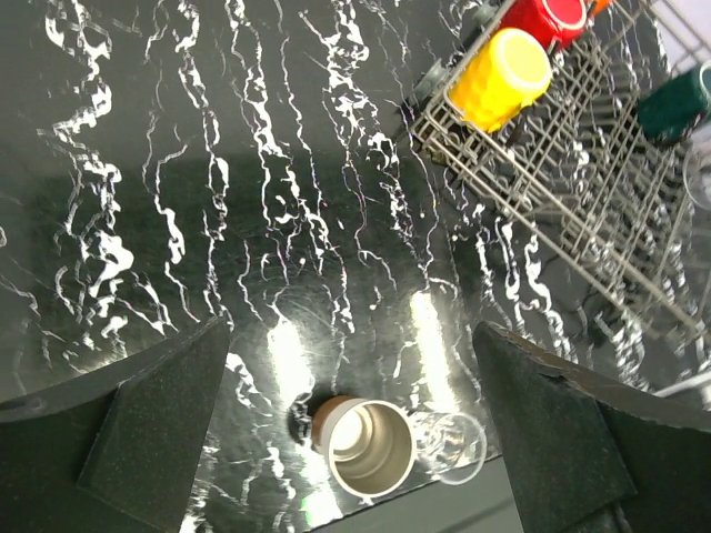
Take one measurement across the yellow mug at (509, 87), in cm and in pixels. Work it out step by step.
True size ~ 7.8 cm
Edge pixels: (477, 56), (527, 105)
Size in pixels = sqrt((527 - 477)**2 + (105 - 56)**2) = 70 px
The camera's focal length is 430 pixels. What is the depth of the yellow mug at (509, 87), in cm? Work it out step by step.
Depth = focal length * true size / size in pixels = 430 * 7.8 / 70 = 47.9 cm
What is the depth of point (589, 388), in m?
0.088
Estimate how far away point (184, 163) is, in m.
0.425
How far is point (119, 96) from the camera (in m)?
0.414
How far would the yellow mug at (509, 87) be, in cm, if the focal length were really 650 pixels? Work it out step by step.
Depth = focal length * true size / size in pixels = 650 * 7.8 / 70 = 72.4 cm
